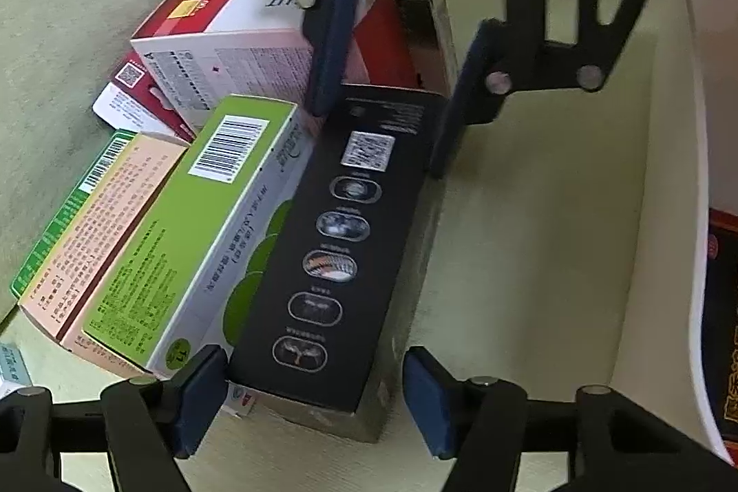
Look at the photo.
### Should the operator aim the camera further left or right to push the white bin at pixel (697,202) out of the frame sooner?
left

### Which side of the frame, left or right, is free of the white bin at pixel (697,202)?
left

